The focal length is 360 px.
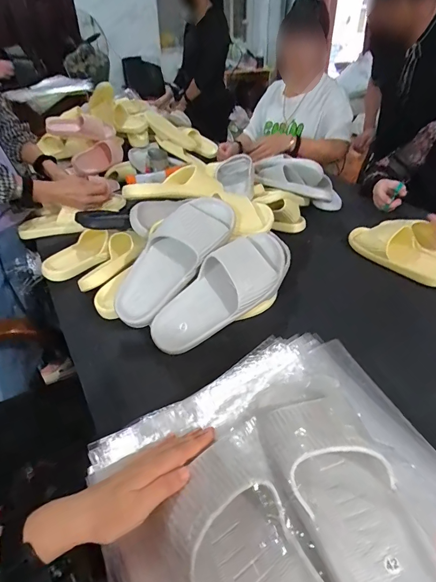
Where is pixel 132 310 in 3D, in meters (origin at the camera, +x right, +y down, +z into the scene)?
(-0.145, 0.032, 0.604)

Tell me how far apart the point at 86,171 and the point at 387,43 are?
1.251 m

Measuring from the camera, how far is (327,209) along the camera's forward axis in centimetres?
102.2

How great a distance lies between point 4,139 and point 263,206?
2.537ft

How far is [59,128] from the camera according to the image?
1.424 m

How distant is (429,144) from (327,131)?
1.574 feet

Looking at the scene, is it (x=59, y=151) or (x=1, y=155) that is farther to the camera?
(x=59, y=151)

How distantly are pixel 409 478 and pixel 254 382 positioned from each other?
200mm

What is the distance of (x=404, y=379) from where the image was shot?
53.5 centimetres

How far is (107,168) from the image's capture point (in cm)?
145.2

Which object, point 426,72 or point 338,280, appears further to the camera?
point 426,72

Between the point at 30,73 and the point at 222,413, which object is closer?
the point at 222,413

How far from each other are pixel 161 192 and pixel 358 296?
444mm

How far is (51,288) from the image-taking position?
0.860m

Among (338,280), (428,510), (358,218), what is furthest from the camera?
(358,218)

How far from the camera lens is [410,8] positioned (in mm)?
1221

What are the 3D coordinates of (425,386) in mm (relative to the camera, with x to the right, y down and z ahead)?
(304, 140, 523)

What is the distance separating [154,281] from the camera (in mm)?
606

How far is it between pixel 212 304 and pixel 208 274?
5.3cm

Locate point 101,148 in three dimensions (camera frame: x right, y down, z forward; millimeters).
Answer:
(-460, -564, 1407)

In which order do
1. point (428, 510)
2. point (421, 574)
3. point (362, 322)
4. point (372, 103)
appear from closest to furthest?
point (421, 574) → point (428, 510) → point (362, 322) → point (372, 103)

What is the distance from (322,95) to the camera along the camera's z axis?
146.0cm

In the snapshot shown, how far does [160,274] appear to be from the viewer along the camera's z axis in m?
0.607
